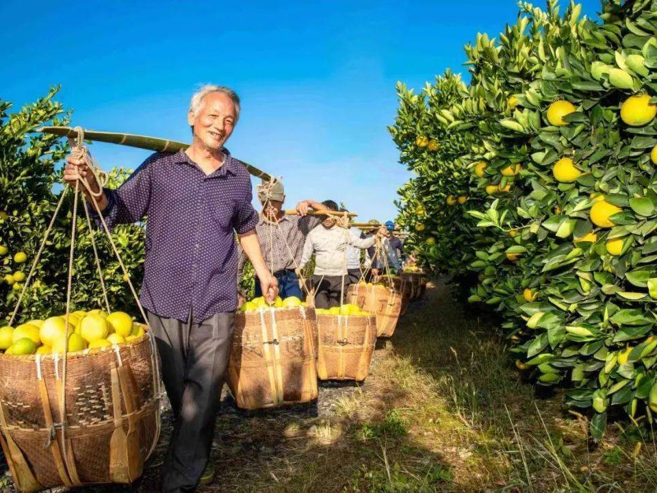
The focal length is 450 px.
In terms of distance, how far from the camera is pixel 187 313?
290 centimetres

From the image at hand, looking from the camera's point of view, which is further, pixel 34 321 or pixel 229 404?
pixel 229 404

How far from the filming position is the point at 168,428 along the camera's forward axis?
4.15 meters

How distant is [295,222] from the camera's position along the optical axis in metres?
6.62

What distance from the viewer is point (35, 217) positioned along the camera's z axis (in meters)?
4.47

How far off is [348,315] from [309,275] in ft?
28.6

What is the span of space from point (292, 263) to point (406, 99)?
3.85 metres

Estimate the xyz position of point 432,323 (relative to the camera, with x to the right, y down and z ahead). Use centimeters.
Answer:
(214, 159, 926)

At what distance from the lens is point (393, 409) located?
177 inches

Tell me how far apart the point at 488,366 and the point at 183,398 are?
11.8ft

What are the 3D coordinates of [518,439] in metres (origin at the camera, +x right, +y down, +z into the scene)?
(1.36, 1.38, 3.21)

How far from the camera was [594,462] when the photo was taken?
9.84ft

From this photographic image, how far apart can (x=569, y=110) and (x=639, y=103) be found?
0.50 m

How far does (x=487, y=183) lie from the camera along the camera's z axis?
3.52 meters

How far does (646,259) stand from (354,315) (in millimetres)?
3285

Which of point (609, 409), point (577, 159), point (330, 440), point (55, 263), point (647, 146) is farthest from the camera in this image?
point (55, 263)

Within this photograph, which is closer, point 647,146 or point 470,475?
point 647,146

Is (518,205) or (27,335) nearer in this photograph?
(27,335)

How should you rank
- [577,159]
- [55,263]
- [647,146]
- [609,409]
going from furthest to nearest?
[55,263], [609,409], [577,159], [647,146]

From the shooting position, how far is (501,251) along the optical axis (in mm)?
3402

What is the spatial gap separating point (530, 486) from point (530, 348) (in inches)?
30.0

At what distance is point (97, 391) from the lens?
210cm

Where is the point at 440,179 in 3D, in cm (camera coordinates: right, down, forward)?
(151, -90, 603)
